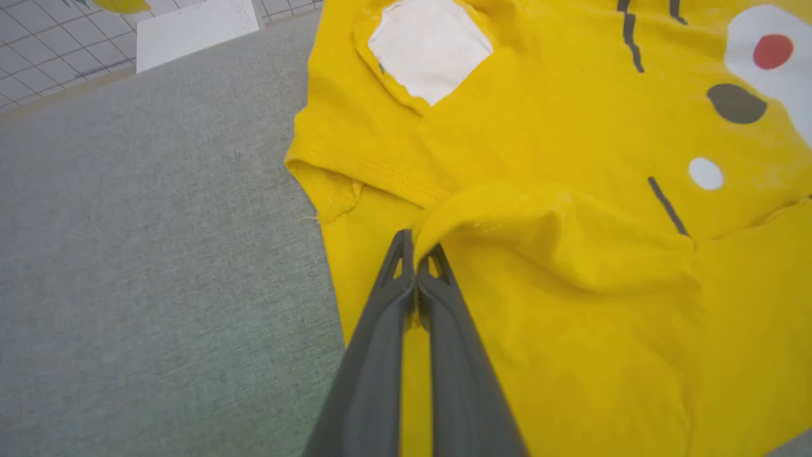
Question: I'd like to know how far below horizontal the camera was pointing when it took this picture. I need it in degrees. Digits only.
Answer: 68

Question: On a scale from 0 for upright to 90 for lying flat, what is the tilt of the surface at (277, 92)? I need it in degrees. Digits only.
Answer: 90

